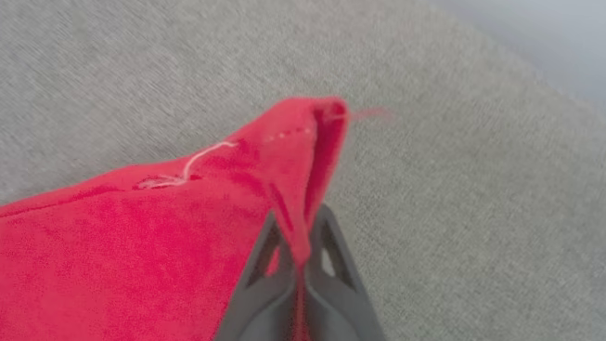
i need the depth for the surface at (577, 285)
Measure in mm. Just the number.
186
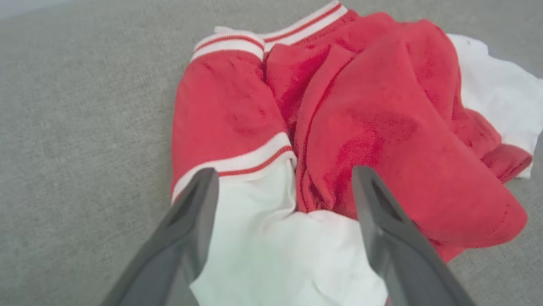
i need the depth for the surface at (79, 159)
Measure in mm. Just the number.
221
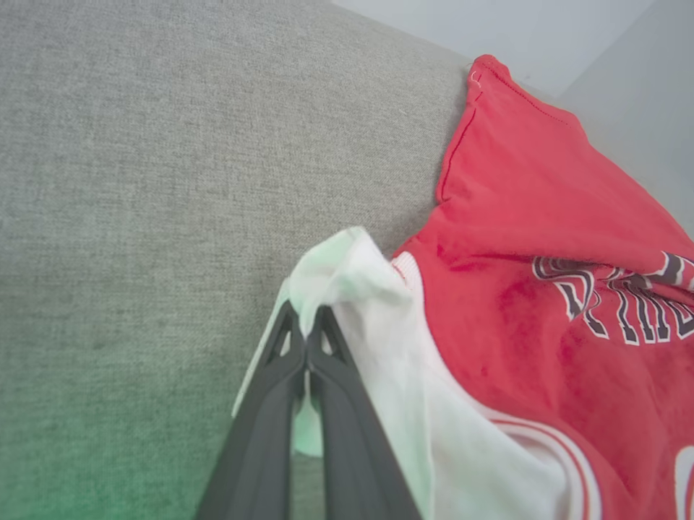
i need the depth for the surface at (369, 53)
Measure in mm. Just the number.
249
